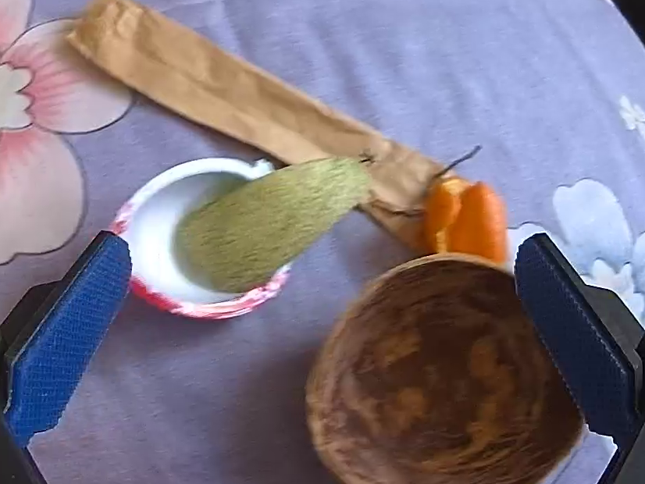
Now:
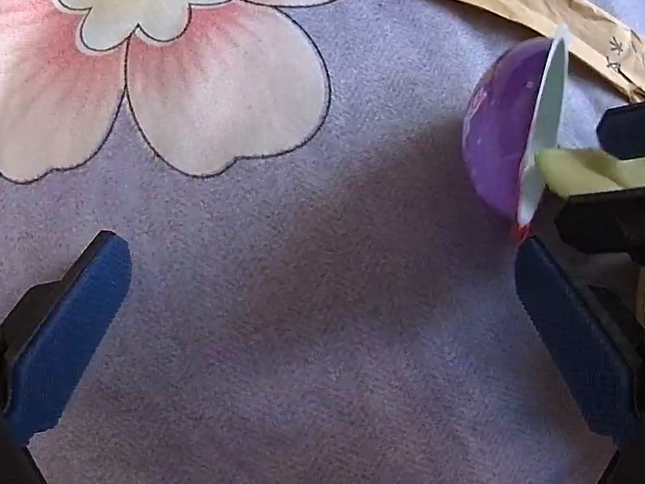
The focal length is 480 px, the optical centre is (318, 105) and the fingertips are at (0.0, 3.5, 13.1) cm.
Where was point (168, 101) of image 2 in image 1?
out of view
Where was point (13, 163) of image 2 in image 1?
out of view
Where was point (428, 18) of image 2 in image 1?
[175, 142]
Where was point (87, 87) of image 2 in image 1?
out of view
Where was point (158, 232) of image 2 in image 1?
out of view
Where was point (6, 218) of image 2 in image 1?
out of view
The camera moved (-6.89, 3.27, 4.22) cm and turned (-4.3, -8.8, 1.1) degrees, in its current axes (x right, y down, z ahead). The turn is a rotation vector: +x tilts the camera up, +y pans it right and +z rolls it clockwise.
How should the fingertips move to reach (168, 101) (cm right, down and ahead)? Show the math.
In image 1: out of view, so can't triangulate
Depth ≈ 13.8 cm
Right of the camera ≈ -4.5 cm
Down from the camera ≈ -0.1 cm
Offset = (right, down, depth) - fingertips = (-4.5, -0.1, 13.8) - (0.0, 3.5, 13.1) = (-4.5, -3.6, 0.7) cm
If I closed now, would that point be between the fingertips? no
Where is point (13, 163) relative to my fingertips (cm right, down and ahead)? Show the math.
In image 1: out of view, so can't triangulate
Depth ≈ 12.2 cm
Right of the camera ≈ -9.1 cm
Down from the camera ≈ 1.7 cm
Offset = (right, down, depth) - fingertips = (-9.1, 1.7, 12.2) - (0.0, 3.5, 13.1) = (-9.1, -1.8, -0.9) cm
If I closed now, would that point be between the fingertips? no
